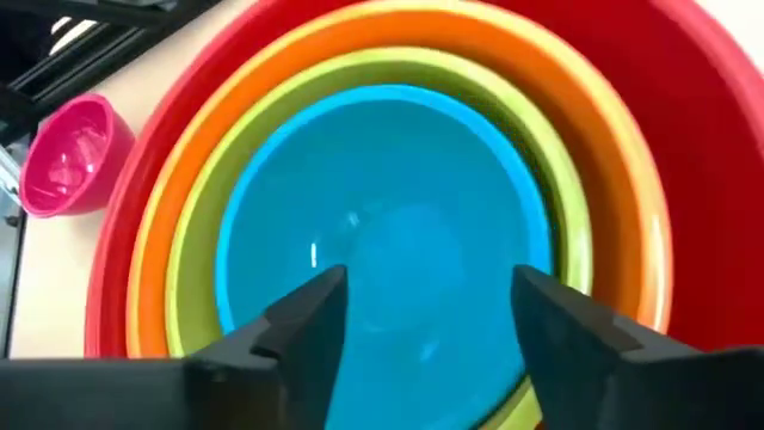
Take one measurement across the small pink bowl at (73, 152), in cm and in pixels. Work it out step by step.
Physical size ≈ 11.5 cm
Opposite edges: (50, 216), (103, 97)
Size in pixels = √((103 − 50)² + (216 − 97)²) = 130 px
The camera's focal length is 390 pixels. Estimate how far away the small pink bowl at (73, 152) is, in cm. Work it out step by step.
Distance from the camera = focal length × physical size / size in pixels = 390 × 11.5 / 130 = 34.5 cm
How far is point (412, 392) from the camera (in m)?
0.162
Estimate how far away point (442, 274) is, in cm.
20.4
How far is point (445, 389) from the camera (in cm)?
14.8
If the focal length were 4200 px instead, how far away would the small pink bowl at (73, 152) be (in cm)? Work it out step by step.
Distance from the camera = focal length × physical size / size in pixels = 4200 × 11.5 / 130 = 371.5 cm
